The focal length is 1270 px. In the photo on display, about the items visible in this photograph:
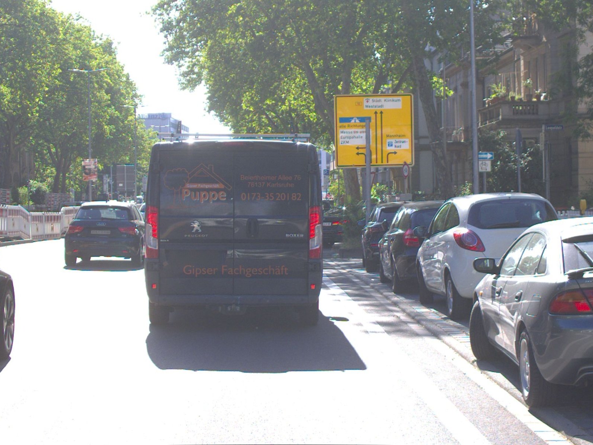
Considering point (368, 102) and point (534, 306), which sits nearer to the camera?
point (534, 306)

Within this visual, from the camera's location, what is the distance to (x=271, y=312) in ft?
45.9

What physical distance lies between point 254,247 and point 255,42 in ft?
147

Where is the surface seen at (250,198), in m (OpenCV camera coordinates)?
(-0.50, -0.26, 13.89)

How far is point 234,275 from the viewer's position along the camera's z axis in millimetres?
13904

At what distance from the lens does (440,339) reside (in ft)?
46.0

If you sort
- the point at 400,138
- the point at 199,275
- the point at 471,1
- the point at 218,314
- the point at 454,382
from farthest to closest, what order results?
the point at 400,138 → the point at 471,1 → the point at 218,314 → the point at 199,275 → the point at 454,382

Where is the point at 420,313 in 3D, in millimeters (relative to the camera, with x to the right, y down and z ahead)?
(1627, 1182, 16654)

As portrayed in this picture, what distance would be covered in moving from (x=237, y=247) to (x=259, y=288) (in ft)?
1.68

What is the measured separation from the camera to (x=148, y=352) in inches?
489

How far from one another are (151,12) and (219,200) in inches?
1771

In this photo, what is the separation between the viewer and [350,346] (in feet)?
43.5

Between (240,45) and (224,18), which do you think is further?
(240,45)

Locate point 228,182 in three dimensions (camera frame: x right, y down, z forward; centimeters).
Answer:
(-74, -43, 1390)

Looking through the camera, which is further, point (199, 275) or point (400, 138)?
point (400, 138)

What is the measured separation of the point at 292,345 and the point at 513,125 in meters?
43.0

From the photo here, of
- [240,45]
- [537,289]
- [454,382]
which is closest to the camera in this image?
[537,289]

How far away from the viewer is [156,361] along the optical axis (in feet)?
39.2

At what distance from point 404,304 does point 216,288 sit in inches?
194

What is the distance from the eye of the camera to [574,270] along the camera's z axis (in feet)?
29.1

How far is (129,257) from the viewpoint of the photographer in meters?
27.6

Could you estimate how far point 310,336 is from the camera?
14.1m

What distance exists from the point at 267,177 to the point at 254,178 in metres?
0.15
